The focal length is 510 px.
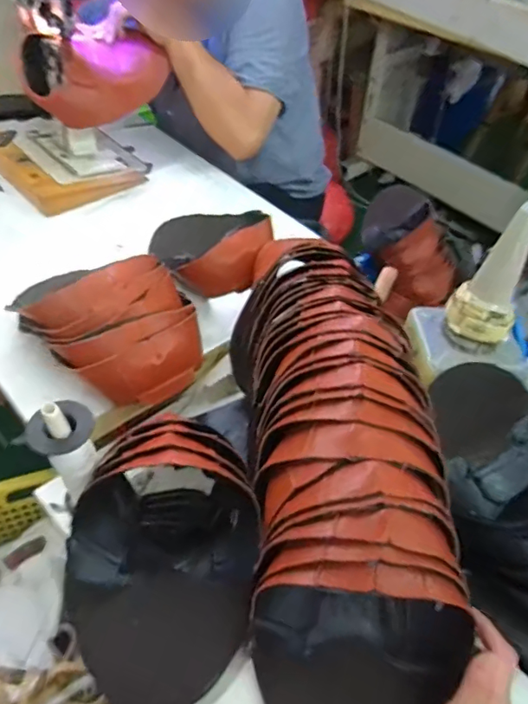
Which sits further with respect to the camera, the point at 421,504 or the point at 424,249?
the point at 424,249

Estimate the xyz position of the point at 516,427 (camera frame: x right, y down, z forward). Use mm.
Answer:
(289, 87, 568)

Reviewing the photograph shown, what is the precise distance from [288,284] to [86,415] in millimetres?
291

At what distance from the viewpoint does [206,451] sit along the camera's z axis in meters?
0.50

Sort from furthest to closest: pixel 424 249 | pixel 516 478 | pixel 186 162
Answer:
pixel 424 249
pixel 186 162
pixel 516 478

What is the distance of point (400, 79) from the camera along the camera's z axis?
2.21 m

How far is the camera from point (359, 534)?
40.1 centimetres

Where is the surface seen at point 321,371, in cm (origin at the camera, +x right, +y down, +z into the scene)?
(5.7, 2.0, 49.6)

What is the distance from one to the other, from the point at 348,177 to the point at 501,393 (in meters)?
2.00

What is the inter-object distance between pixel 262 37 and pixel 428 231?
0.59m

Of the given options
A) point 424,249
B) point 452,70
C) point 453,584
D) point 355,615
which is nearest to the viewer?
point 453,584

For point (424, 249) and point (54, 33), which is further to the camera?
point (424, 249)

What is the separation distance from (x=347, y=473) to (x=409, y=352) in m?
0.21

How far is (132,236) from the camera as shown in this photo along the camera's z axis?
0.86 m

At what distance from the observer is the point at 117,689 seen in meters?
0.45

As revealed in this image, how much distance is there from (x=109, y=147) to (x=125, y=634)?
0.86 metres

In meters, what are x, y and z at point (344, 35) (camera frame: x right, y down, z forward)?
(0.335, -1.304, 2.191)

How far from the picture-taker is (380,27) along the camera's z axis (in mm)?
2145

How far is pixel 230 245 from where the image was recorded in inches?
27.83

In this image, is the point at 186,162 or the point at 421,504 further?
the point at 186,162

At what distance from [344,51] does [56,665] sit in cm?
237.1

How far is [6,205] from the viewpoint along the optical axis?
2.851 feet

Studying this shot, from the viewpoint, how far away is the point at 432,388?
0.55 metres
